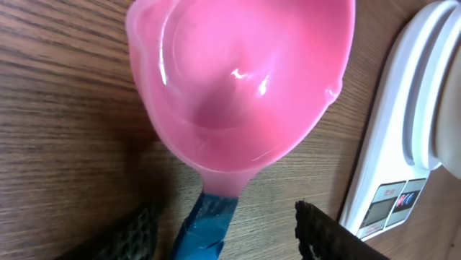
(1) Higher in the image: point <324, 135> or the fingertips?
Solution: Point <324, 135> is higher in the image.
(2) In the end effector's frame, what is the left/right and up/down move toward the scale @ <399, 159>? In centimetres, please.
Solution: It's 14.3 cm right and 3.6 cm down in the gripper's frame.
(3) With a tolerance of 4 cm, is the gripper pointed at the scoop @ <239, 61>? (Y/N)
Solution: N
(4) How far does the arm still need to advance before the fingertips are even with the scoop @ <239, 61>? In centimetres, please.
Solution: 2.9 cm ahead.
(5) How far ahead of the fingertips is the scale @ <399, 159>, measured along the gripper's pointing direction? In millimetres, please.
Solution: The scale @ <399, 159> is 94 mm ahead.
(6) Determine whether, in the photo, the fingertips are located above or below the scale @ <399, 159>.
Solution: In the photo, the fingertips are below the scale @ <399, 159>.
